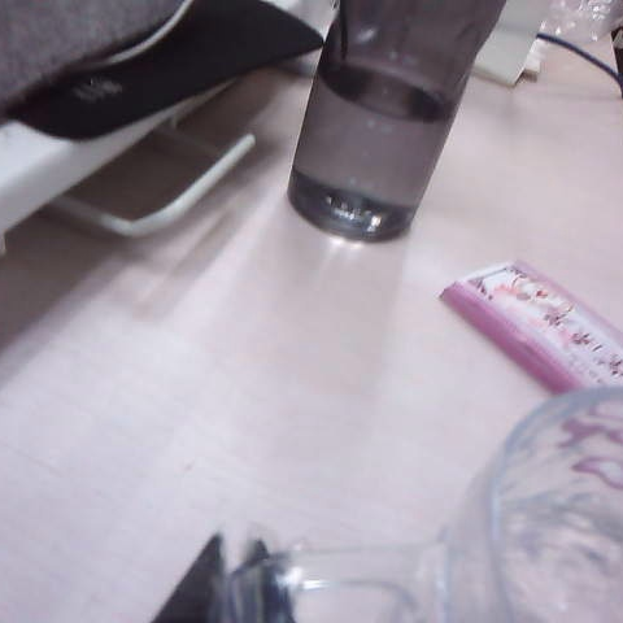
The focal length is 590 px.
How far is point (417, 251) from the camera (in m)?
0.308
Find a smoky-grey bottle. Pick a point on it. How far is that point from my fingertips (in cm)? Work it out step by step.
Where the fingertips would meet: at (231, 550), depth ≈ 9.5 cm
Smoky-grey bottle: at (382, 117), depth ≈ 26.3 cm
Forward = object depth - fingertip depth = 26.3 - 9.5 = 16.8 cm
Right of the fingertips ≈ 5.1 cm
Down from the fingertips ≈ -12.5 cm
Straight-line distance = √(forward² + right² + down²) = √(16.8² + 5.1² + (-12.5)²) = 21.6 cm
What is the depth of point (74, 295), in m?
0.234
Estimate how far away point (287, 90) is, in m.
0.424
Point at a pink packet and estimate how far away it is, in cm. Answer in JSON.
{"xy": [550, 326], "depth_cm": 26.6}
